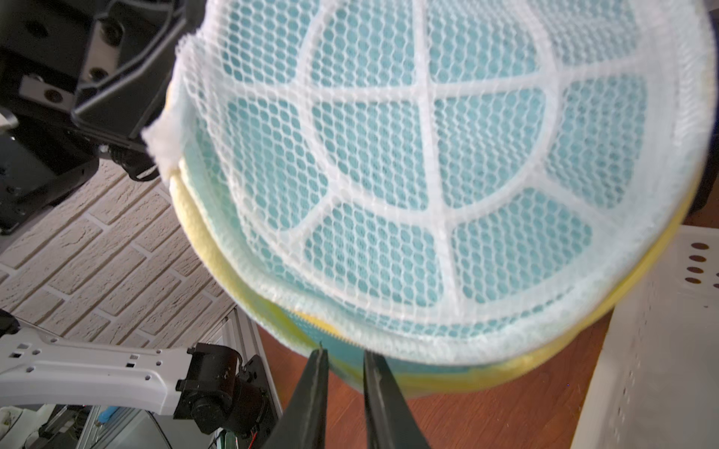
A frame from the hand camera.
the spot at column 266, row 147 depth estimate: 76 mm
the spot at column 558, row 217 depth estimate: 72 mm
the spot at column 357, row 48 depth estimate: 75 mm
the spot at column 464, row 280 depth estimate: 71 mm
